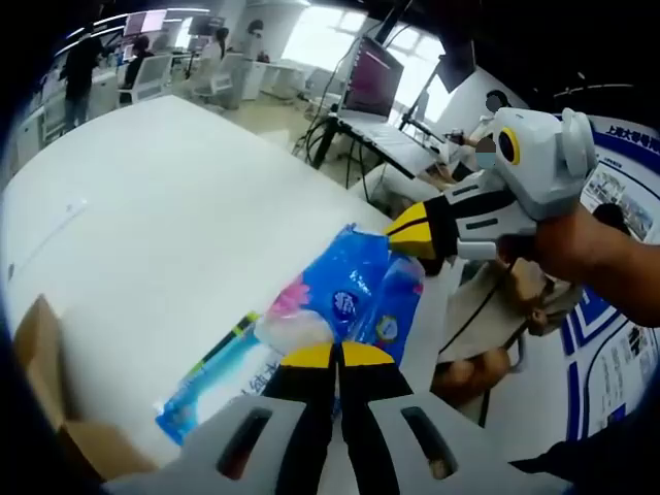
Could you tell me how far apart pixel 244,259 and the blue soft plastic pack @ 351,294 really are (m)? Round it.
About 0.17 m.

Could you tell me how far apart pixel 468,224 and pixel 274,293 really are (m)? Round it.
About 0.21 m.

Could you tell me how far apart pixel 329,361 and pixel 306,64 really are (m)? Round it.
About 4.78 m.

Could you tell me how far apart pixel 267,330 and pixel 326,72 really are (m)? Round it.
About 4.55 m.

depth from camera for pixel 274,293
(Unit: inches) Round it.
Somewhere near 9 in.

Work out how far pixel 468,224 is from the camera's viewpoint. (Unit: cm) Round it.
Estimated at 15 cm.

